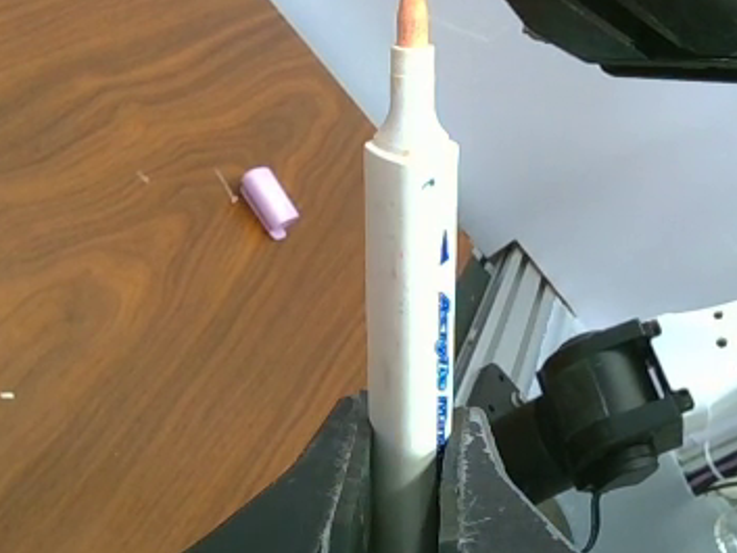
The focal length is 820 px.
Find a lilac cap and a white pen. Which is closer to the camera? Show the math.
Lilac cap: pixel (262, 188), depth ≈ 50.7 cm
White pen: pixel (410, 155), depth ≈ 10.4 cm
Compare the depths: 10.4 < 50.7
Closer to the camera: white pen
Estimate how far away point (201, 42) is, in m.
0.567
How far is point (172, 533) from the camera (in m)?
0.355
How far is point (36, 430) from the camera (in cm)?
33.0
